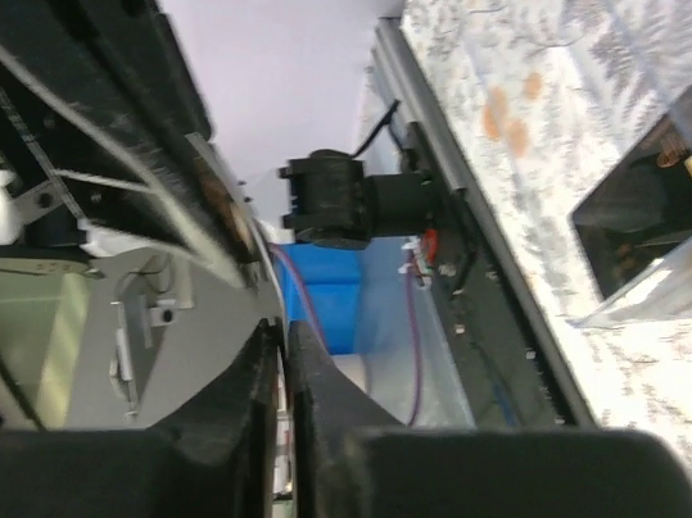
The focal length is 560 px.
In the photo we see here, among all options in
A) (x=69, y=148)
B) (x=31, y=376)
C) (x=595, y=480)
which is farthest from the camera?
(x=31, y=376)

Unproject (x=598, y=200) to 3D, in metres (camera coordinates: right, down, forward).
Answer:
(0.110, -0.026, 0.255)

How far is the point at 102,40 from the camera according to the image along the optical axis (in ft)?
0.47

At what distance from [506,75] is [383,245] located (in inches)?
14.14

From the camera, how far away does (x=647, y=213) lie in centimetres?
22.7

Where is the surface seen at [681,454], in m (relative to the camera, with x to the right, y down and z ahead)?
(0.158, 0.093, 0.280)

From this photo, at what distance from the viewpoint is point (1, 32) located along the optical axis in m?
0.13

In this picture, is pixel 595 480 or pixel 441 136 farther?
pixel 441 136

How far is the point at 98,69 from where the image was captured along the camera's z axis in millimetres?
141

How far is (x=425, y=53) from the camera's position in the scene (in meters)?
0.58

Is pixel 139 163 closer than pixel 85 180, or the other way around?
pixel 139 163

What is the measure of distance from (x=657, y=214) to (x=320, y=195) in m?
0.32

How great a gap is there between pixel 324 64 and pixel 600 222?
0.59 meters

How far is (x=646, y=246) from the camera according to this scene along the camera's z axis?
9.02 inches

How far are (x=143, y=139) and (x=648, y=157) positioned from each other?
0.621 ft

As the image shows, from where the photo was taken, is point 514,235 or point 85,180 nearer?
point 85,180

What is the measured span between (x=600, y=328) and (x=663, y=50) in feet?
0.49

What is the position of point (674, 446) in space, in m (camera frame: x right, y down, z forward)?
(0.157, 0.091, 0.284)

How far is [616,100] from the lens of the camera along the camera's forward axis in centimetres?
31.0

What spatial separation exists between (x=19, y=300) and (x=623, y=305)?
3.10m

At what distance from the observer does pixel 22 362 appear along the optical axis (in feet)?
9.95

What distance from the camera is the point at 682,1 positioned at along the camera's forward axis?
0.872ft

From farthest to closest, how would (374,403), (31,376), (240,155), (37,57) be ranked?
(31,376) → (240,155) → (37,57) → (374,403)
